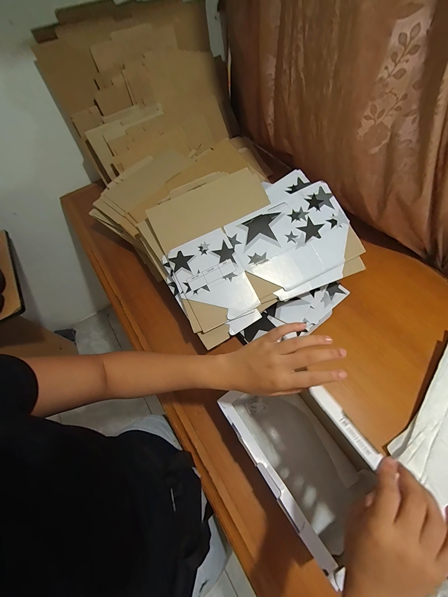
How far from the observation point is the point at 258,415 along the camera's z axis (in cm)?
48.8

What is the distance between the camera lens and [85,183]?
893 millimetres

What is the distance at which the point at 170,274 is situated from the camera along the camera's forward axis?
53.4cm

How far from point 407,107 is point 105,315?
1.51m

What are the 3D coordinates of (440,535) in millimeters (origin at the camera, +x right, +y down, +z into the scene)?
(193, 212, 212)

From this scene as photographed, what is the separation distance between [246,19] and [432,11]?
54.7 cm

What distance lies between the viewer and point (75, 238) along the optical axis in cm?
103.4

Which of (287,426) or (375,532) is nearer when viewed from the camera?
(375,532)

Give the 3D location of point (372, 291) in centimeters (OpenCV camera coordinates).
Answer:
(38.5, -1.8, 61.8)

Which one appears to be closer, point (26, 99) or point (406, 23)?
point (406, 23)

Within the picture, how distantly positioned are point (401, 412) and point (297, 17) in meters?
0.84

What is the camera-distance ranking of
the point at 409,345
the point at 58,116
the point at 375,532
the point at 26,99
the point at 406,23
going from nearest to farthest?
the point at 375,532 < the point at 406,23 < the point at 409,345 < the point at 26,99 < the point at 58,116

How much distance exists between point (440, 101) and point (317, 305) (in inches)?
16.15

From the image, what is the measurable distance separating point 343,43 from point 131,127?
0.58 metres

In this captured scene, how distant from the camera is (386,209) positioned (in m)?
0.58

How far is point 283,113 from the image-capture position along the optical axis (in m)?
0.72

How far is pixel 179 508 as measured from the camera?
0.34 meters

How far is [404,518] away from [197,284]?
17.35 inches

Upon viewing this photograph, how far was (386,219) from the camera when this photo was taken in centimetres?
60.2

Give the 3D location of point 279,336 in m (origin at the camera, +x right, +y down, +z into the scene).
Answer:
(0.070, 0.047, 0.299)

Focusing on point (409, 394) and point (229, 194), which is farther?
point (229, 194)

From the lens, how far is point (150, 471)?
0.36 m

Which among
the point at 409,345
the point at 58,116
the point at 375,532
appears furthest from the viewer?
the point at 58,116
